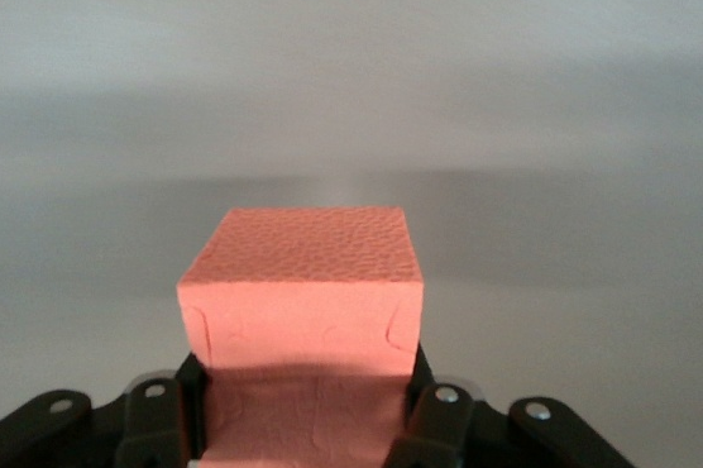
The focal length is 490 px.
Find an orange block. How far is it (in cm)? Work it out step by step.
Pixel: (301, 301)
Endpoints: (192, 345), (418, 342)
Apparent span = sqrt((418 - 192)**2 + (345 - 342)**2) = 226 px
Real span ~ 5.8 cm
Distance = focal length * real span / apparent span = 490 * 5.8 / 226 = 12.6 cm
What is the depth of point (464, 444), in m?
0.096
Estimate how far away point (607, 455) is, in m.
0.093
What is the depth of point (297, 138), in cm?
26.9
